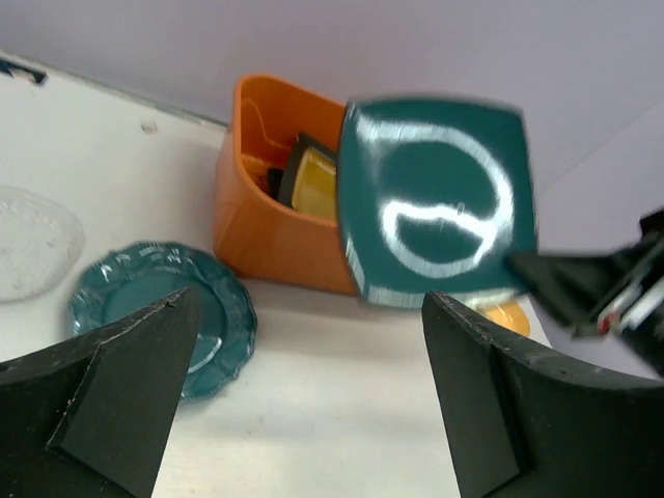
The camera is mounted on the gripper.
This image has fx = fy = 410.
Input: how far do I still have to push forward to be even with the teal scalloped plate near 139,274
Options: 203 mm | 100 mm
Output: 203 mm
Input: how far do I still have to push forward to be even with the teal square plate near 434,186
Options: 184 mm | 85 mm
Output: 184 mm
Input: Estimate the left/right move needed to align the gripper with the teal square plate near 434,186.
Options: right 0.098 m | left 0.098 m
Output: right 0.098 m
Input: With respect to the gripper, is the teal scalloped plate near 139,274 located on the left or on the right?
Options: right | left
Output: left
